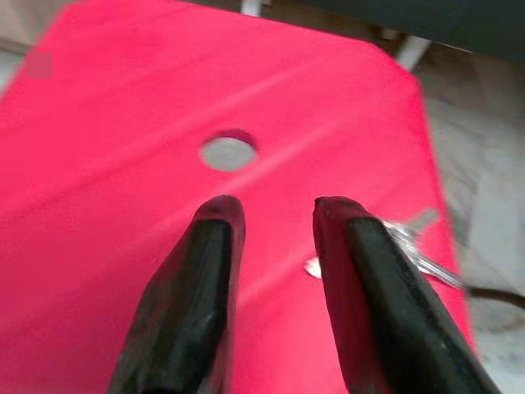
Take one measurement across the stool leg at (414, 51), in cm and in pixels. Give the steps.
Physical size ≈ 5.3 cm
Edges: (403, 44), (421, 56)
Apparent size = sqrt((421 - 403)^2 + (56 - 44)^2) = 22 px
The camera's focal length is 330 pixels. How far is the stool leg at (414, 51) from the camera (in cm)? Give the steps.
Distance from the camera = focal length * physical size / apparent size = 330 * 5.3 / 22 = 79.5 cm
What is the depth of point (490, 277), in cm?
69.1
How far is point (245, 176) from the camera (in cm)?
19.0
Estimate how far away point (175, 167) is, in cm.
18.6
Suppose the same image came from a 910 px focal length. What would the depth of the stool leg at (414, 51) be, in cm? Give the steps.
Distance from the camera = focal length * physical size / apparent size = 910 * 5.3 / 22 = 219.2 cm
